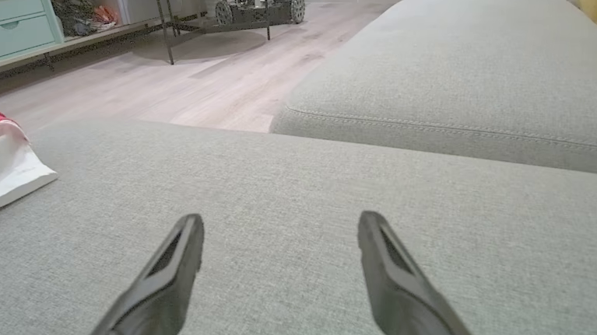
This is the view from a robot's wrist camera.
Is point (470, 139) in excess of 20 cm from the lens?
yes

